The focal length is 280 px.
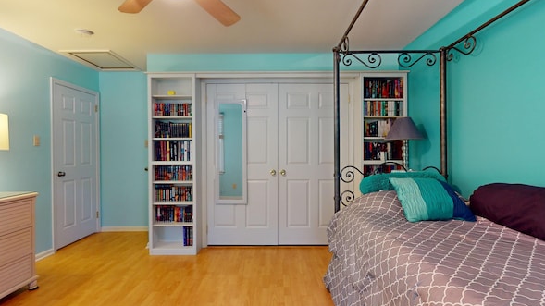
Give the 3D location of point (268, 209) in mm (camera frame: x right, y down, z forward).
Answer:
(-44, 687, 3370)

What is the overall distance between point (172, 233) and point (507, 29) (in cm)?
362

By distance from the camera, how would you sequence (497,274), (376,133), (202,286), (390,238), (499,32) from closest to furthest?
(497,274) → (390,238) → (499,32) → (202,286) → (376,133)

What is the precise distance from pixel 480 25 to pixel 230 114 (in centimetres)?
247

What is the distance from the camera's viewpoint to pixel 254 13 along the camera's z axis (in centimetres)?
231

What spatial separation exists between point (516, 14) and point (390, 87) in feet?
4.72

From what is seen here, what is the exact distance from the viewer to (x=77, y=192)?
11.8 ft

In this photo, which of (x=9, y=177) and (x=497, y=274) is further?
(x=9, y=177)

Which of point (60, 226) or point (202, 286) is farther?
point (60, 226)

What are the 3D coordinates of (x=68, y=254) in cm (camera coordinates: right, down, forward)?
(-232, 115, 315)

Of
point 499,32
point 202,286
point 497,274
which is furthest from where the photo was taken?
point 202,286

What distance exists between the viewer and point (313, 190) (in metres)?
3.36

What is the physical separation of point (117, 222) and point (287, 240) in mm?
2494

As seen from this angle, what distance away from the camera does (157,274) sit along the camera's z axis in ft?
8.68

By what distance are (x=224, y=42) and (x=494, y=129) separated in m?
2.52

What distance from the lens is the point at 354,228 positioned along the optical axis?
1.76 m

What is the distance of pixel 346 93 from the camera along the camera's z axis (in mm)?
3335

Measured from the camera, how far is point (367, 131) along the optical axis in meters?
3.11

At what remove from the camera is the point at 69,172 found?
3473 mm

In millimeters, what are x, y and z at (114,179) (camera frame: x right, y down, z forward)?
(-2271, 384, 3978)

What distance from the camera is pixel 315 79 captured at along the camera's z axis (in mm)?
3311

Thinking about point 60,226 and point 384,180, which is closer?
point 384,180

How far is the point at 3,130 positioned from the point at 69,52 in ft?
4.74
